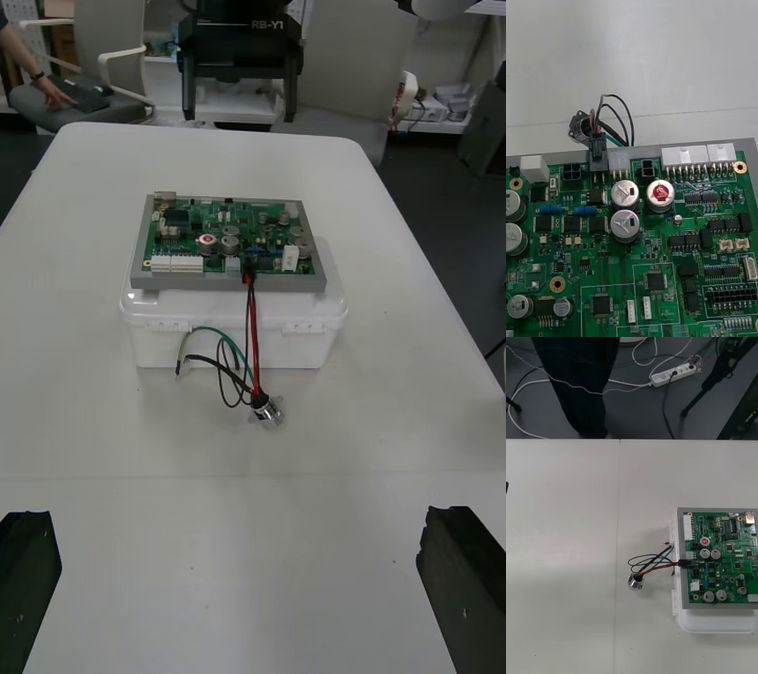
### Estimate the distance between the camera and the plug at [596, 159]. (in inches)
9.3 inches

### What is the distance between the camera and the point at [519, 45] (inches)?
19.4 inches

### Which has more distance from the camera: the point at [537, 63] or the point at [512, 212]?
The point at [537, 63]

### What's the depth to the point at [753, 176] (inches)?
9.5 inches

